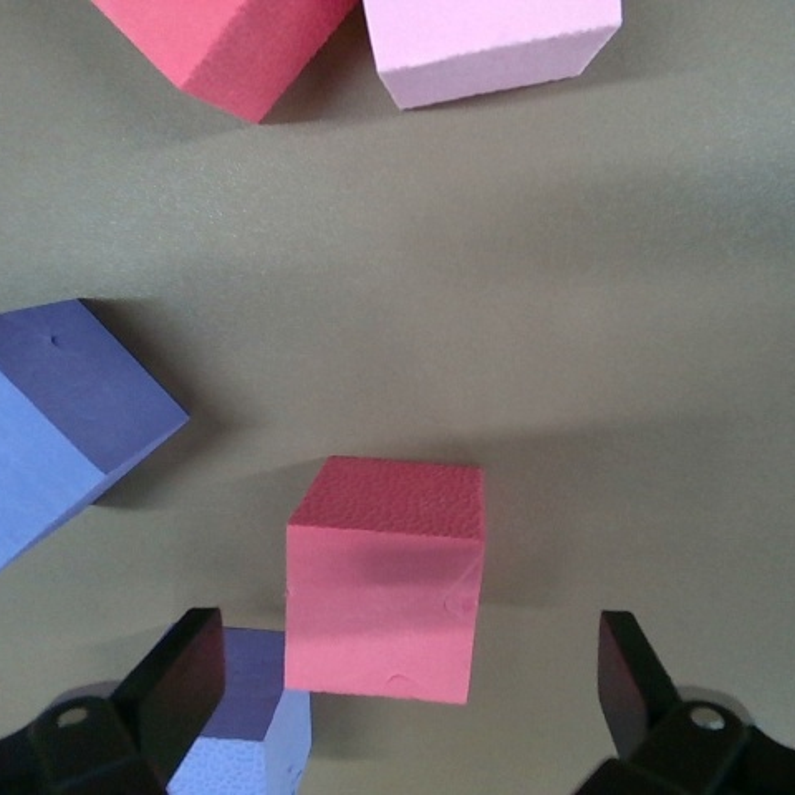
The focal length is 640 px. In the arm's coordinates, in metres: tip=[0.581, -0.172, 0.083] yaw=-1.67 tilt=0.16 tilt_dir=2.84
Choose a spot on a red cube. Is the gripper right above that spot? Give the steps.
Red cube: pixel (383, 578)
Going straight down, the gripper lands at: (419, 586)
Offset right in the image ≈ -0.010 m
Offset up in the image ≈ 0.003 m
Image right, in the arm's axes = (cos(yaw), sin(yaw)) = (cos(-1.67), sin(-1.67)) = (-0.099, -0.995)
Image up, in the arm's axes = (-sin(yaw), cos(yaw)) = (0.995, -0.099)
Move = offset right × image right + offset up × image up = -0.010 × (-0.099, -0.995) + 0.003 × (0.995, -0.099) = (0.004, 0.010) m
Target = tip + move = (0.581, -0.172) + (0.004, 0.010) = (0.585, -0.162) m
Distance to move = √(0.004² + 0.010²) = 0.011 m
Lined up (within 0.02 m)? 0.011 < 0.02, so yes
